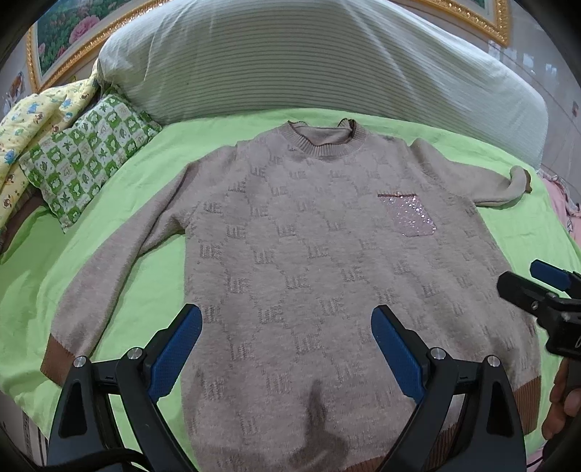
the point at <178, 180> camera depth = 0.345 metres
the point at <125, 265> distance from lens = 0.258 metres
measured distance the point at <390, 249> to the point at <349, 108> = 0.369 metres
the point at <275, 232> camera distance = 0.271 metres
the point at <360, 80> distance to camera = 0.365 metres
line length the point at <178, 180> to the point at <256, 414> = 0.358 metres
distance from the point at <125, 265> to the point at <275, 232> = 0.216 metres
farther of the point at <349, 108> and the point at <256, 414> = the point at <349, 108>
